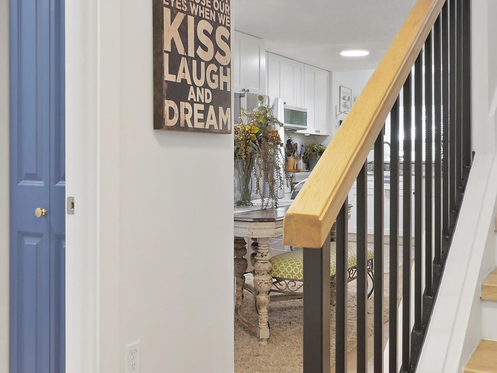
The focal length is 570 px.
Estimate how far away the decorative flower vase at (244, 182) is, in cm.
427.0
